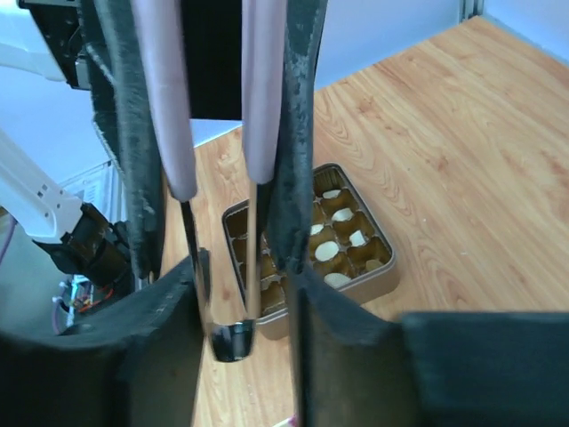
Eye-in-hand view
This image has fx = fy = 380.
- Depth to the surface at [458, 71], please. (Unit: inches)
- 25.7 in.
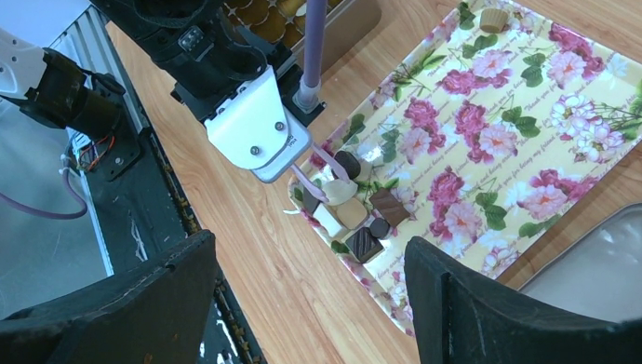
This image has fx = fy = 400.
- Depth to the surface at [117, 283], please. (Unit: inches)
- 3.9 in.
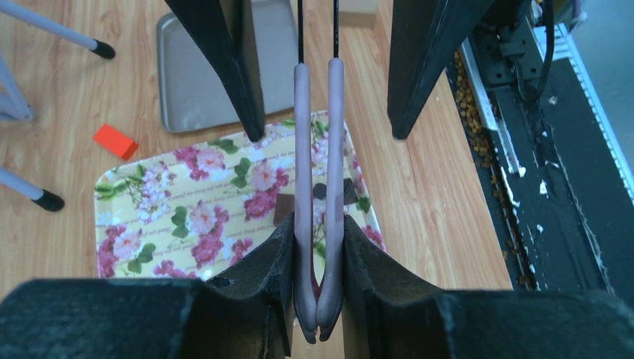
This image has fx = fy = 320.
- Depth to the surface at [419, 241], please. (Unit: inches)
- 13.3 in.
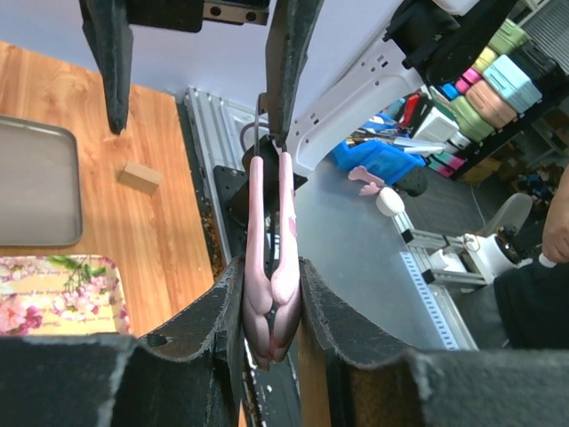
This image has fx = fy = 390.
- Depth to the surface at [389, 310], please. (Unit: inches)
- 28.4 in.
